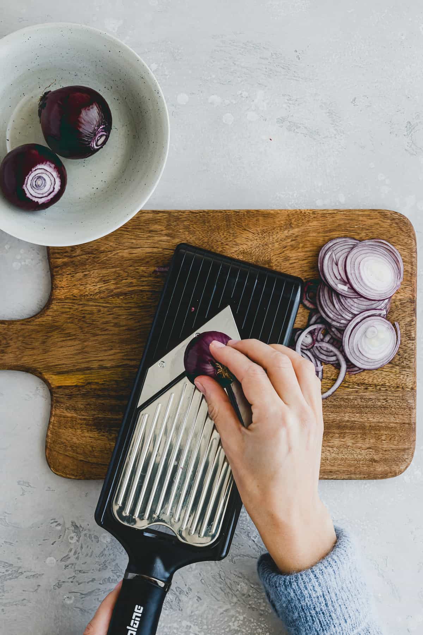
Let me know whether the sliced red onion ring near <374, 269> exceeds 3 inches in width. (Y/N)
N

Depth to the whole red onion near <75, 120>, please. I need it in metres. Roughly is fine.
0.62 metres, roughly.

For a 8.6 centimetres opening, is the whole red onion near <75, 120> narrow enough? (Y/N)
Y

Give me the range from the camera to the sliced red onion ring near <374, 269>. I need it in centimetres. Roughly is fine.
About 71 centimetres from the camera.

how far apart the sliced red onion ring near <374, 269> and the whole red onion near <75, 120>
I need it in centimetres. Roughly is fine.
It comes to 31 centimetres.

